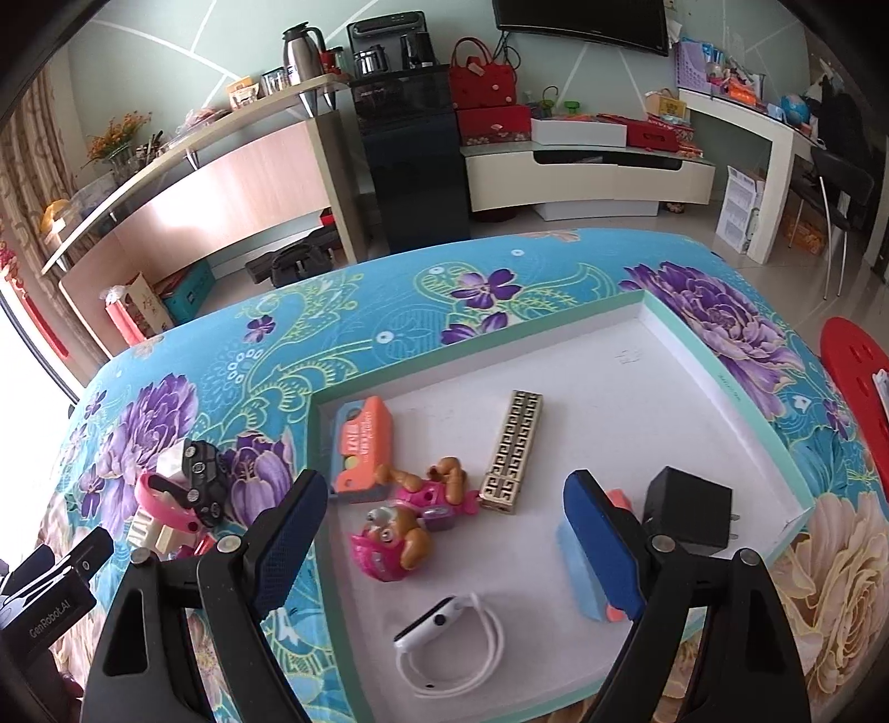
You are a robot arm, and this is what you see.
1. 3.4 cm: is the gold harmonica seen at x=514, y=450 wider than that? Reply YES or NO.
NO
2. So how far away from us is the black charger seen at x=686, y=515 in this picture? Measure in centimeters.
It's about 14 cm away.
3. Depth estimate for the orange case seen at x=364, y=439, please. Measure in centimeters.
Roughly 21 cm.
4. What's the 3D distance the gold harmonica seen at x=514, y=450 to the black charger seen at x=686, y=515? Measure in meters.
My estimate is 0.11 m.
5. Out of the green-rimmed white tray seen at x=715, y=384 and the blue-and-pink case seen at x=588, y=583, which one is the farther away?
The green-rimmed white tray is more distant.
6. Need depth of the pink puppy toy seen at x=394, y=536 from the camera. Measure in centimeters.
The camera is 15 cm from the pink puppy toy seen at x=394, y=536.
